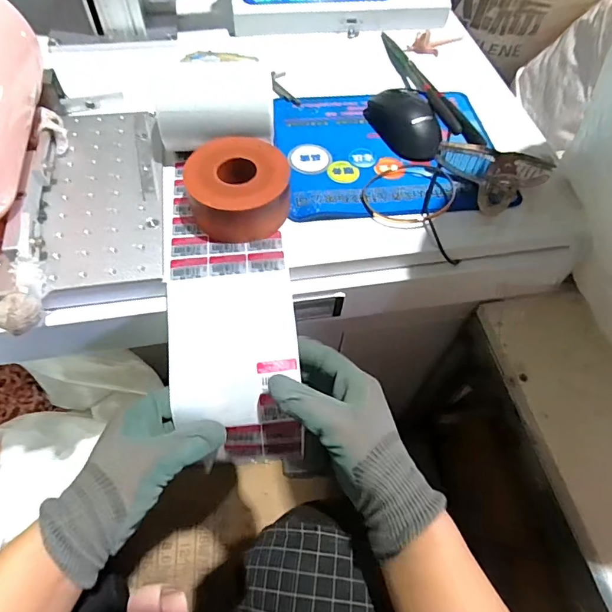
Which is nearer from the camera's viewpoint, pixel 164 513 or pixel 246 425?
pixel 246 425

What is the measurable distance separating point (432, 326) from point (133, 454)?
421 mm

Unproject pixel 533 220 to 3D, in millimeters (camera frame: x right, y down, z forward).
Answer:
(235, -88, 456)

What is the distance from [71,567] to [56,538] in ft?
0.083

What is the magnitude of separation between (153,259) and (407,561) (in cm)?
32.7

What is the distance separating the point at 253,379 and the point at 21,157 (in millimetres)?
297

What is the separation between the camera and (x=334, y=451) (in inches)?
12.93

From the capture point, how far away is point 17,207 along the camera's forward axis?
396mm

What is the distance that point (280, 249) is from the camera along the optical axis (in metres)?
0.429

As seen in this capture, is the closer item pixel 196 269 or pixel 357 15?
pixel 196 269

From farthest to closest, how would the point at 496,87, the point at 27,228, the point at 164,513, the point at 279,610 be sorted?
the point at 164,513 → the point at 496,87 → the point at 27,228 → the point at 279,610

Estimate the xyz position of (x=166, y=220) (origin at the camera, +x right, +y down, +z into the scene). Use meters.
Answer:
(-0.140, -0.086, 0.442)

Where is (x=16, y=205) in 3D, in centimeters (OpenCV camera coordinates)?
(-26.0, -9.0, 39.6)

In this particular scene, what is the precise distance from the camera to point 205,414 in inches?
15.04

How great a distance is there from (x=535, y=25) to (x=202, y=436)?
40.38 inches

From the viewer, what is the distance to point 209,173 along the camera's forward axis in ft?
1.367

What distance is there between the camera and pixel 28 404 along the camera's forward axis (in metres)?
0.889

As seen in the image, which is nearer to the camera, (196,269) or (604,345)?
(196,269)

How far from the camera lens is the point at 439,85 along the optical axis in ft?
2.028

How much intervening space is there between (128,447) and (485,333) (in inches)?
16.67

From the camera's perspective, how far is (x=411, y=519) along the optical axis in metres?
0.312

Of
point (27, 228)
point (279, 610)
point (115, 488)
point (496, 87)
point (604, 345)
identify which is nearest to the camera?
point (115, 488)

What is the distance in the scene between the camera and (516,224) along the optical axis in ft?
1.485
